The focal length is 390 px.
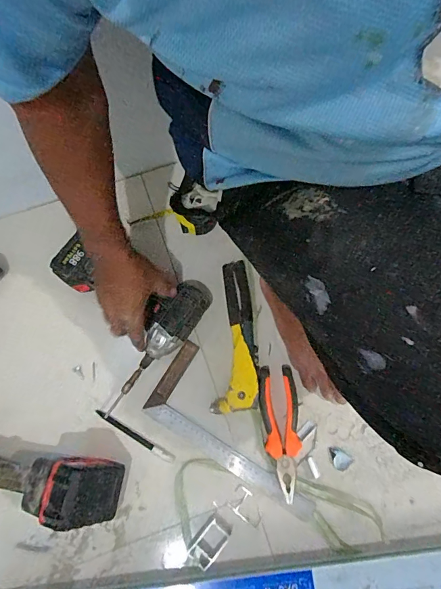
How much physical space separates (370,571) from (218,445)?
268mm

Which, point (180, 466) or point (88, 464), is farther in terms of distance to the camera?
point (180, 466)

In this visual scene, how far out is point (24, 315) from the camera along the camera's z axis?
2.264ft

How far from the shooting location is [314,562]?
0.550 metres

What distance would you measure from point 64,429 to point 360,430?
0.474m

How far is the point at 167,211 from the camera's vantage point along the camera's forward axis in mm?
733

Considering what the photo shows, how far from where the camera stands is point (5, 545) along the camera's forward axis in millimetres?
574

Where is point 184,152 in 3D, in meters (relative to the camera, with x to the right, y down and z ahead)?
(-0.038, -0.153, 0.421)

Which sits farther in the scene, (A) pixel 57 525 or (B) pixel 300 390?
(B) pixel 300 390

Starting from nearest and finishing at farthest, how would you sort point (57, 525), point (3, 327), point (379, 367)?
point (379, 367) → point (57, 525) → point (3, 327)

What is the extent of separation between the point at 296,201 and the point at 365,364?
0.466ft

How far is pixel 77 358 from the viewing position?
2.177 feet

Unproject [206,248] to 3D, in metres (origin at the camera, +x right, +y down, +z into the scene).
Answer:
(-0.025, -0.083, 0.710)

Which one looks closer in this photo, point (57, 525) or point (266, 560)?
point (57, 525)

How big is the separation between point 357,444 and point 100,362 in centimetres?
43.9

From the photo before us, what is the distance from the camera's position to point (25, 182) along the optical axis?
66.9cm

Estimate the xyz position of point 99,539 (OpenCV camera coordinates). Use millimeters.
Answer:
(-179, 364, 580)

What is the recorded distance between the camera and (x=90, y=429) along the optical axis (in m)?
0.624

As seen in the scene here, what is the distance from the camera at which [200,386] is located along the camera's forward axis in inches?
25.51

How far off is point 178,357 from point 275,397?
0.561 ft

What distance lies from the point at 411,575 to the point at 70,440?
532 mm

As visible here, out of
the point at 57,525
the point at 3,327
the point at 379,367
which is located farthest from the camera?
the point at 3,327

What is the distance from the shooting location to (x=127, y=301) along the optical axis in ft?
1.768
